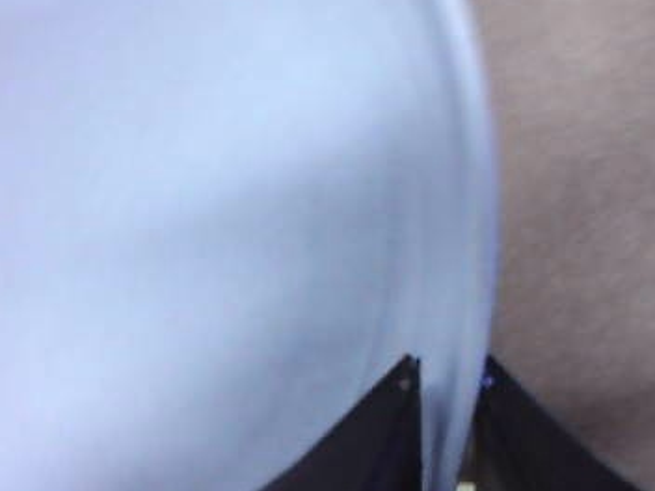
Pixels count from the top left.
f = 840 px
Depth estimate for the surface at (510, 320), please.
[A] 0.15 meters
[B] 0.32 meters
=> B
whats closer to the camera the surface at (587, 404) or the surface at (408, 331)
[A] the surface at (408, 331)
[B] the surface at (587, 404)
=> A
Okay, the surface at (581, 15) versus the surface at (160, 0): which one's closer to the camera?
[A] the surface at (160, 0)
[B] the surface at (581, 15)
=> A
